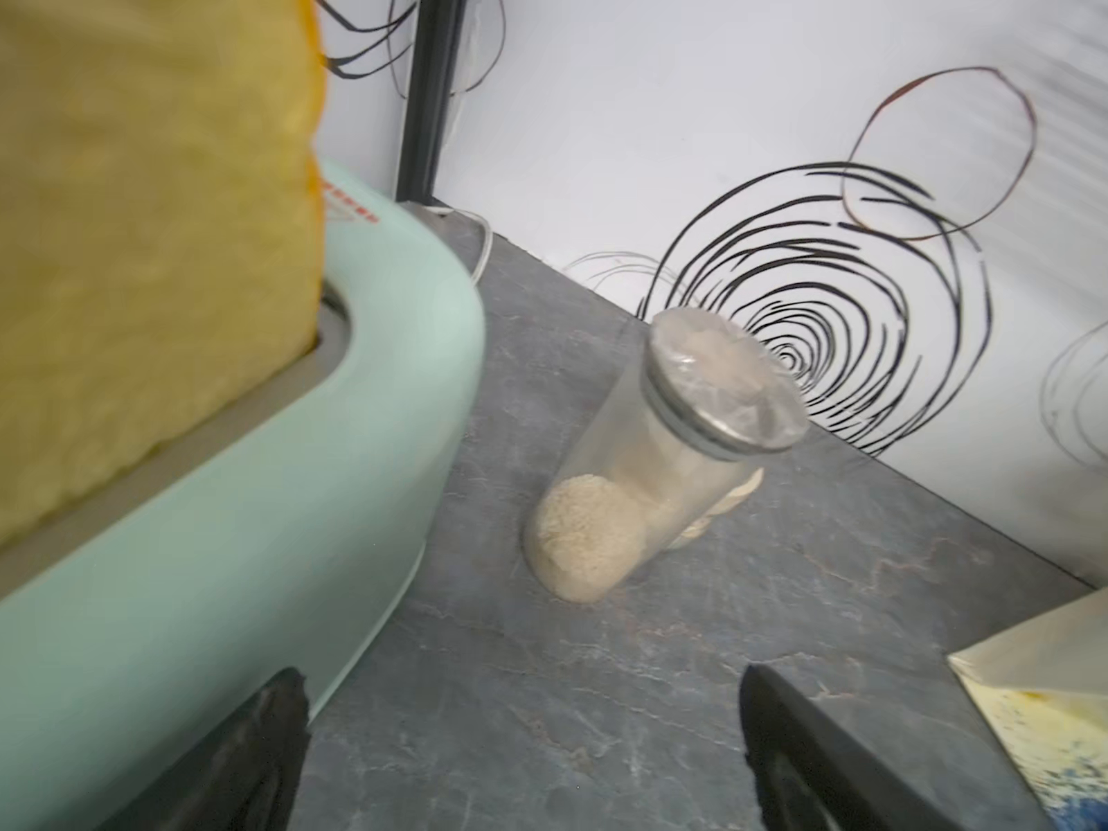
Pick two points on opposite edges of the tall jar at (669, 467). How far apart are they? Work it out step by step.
Actual size ~ 15.7 cm
Endpoints: (584, 602), (753, 338)
Size in pixels = sqrt((753 - 584)**2 + (602 - 338)**2) = 313 px
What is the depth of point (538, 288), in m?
0.455
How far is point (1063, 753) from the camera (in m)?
0.301
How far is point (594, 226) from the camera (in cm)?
49.3
